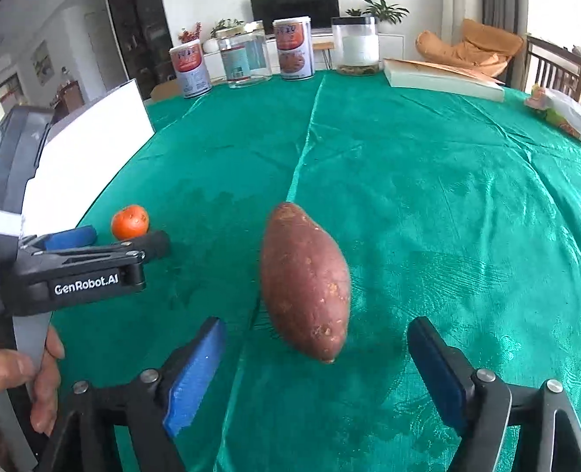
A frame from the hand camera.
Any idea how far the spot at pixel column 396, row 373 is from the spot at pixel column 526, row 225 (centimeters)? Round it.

About 15 cm, straight-line.

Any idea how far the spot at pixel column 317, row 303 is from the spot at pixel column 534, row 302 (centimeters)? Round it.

About 13 cm, straight-line.

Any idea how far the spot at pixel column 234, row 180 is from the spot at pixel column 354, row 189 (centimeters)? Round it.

About 10 cm, straight-line.

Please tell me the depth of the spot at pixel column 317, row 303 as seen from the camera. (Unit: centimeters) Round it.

Depth: 10 cm.

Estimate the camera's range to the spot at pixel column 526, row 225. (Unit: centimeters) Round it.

Around 14 cm.

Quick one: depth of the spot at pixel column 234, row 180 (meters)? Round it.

It's 0.23 m away.

